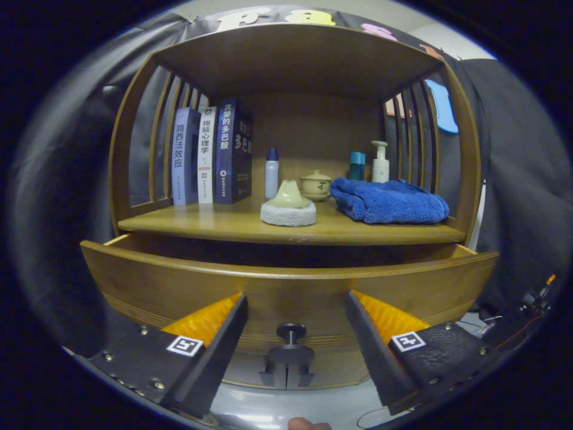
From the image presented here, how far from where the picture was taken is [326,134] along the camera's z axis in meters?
0.513

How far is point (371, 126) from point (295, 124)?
22.9 centimetres

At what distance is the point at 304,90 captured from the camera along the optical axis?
46.0cm

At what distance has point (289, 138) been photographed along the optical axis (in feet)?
1.709

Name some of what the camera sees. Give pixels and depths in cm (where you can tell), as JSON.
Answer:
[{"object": "counter", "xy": [208, 223], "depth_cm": 24.3}, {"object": "wooden cabinet", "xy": [459, 179]}, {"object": "blue towel", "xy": [390, 201], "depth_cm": 24.0}, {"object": "drawer", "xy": [160, 280], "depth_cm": 13.7}]

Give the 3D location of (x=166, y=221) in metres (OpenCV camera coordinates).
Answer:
(-0.175, 0.008, 0.246)

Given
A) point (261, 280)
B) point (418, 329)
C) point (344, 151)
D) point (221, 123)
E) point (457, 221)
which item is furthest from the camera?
point (344, 151)

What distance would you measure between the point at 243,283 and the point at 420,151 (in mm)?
421

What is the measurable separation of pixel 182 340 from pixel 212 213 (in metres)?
0.261

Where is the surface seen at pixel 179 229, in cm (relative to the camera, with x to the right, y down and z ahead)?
(-13.3, 1.9, 21.8)

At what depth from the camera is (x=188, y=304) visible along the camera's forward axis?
13.9cm

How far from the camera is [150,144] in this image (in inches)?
11.05

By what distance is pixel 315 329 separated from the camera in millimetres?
139

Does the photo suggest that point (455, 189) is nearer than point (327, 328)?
No

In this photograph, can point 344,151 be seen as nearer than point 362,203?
No

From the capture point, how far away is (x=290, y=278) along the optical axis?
13.3cm

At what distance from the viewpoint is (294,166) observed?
0.541m

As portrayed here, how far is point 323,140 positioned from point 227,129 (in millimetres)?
280
